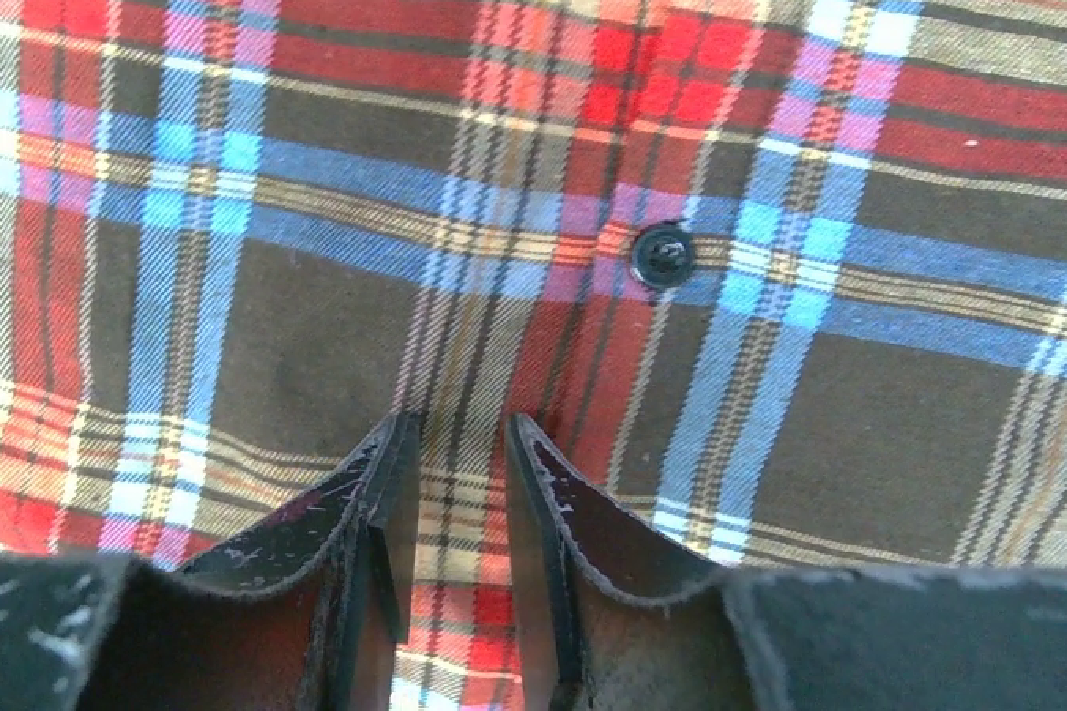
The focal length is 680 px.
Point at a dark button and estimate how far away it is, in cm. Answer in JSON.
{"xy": [662, 253], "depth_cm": 13.2}
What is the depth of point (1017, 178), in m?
0.12
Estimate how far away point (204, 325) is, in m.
0.15
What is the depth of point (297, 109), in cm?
13.4
